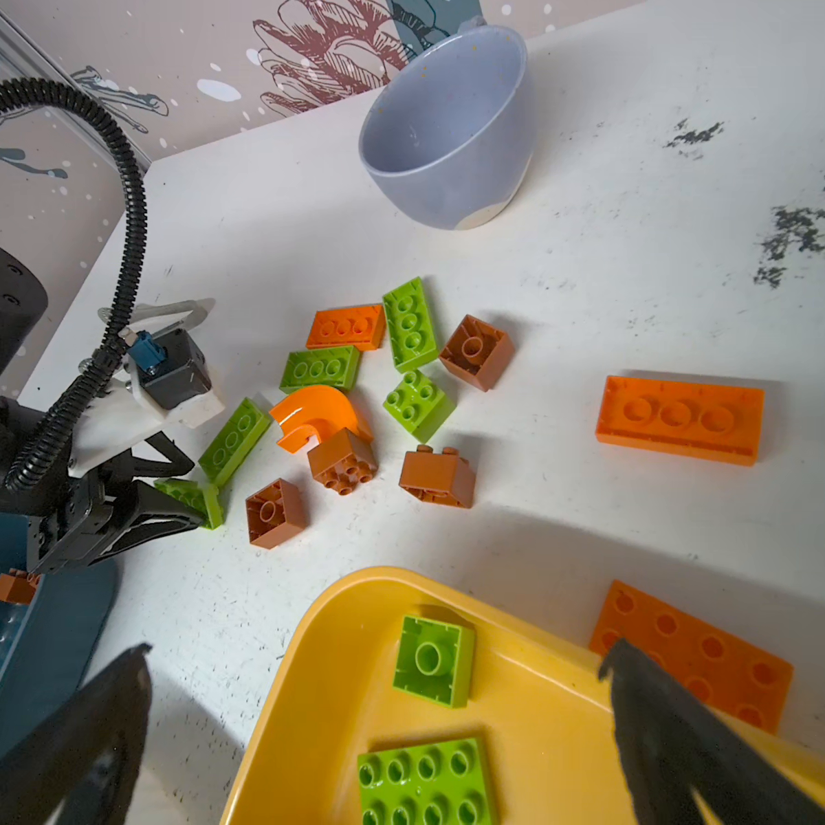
Toward the orange plate at column 665, row 416, does the yellow tray at column 537, row 711 need to move up or down in the image?
Answer:
up
In this view, is the green brick at column 427, row 783 located to the left of the fingertips? Return a boolean.
Answer:
false
Locate the orange plate at column 665, row 416 first; is the yellow tray at column 537, row 711 on its left or right side in the image?
Answer:
left
Looking from the orange plate at column 665, row 416 in the image, is the green brick at column 427, row 783 up or down?
Answer:
down
